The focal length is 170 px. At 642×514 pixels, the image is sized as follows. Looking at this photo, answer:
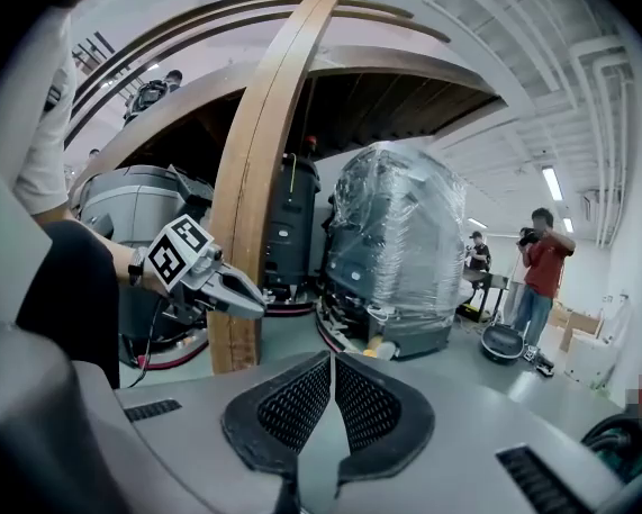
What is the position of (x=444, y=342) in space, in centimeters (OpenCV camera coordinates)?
(75.2, 51.7, 81.1)

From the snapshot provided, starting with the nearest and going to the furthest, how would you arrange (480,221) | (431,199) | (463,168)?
1. (431,199)
2. (463,168)
3. (480,221)

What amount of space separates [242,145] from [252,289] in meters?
0.402

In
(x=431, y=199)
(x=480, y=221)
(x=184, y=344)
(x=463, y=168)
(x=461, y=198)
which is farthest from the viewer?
(x=480, y=221)

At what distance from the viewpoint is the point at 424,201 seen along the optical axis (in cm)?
64.9

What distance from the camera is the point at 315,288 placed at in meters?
1.675

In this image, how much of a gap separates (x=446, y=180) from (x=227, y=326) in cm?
110.4

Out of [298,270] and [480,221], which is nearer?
[298,270]

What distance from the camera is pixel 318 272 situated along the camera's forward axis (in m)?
1.723

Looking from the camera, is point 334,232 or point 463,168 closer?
point 334,232

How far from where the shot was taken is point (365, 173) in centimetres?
74.4

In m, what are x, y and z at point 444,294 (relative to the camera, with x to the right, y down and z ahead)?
(0.631, 0.184, 0.729)

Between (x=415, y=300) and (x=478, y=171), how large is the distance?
370.8cm

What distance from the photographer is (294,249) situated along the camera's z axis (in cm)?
107.2

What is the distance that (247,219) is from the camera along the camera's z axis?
443 mm

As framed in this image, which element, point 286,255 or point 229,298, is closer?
point 229,298

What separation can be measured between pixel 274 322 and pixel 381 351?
63.9 cm

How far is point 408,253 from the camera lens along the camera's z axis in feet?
2.168

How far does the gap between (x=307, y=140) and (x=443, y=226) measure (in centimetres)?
103.5

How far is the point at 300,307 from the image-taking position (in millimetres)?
1108

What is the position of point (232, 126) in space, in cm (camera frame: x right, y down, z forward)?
(-25.8, -37.5, 40.0)

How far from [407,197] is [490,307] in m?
2.243

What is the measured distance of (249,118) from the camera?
40.6 centimetres
